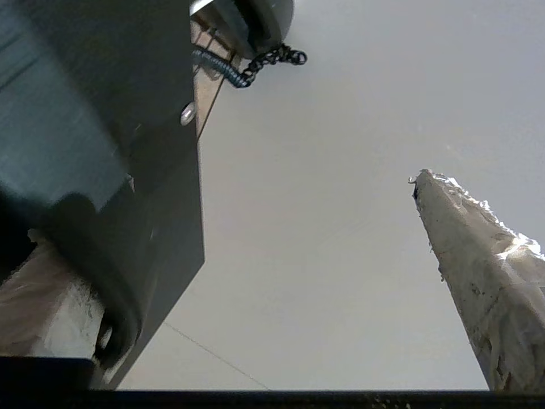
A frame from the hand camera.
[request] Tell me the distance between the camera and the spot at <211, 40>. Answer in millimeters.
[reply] Roughly 372 mm.
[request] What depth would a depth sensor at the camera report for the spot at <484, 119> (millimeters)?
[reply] Approximately 394 mm.
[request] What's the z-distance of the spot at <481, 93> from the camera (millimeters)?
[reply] 394 mm.
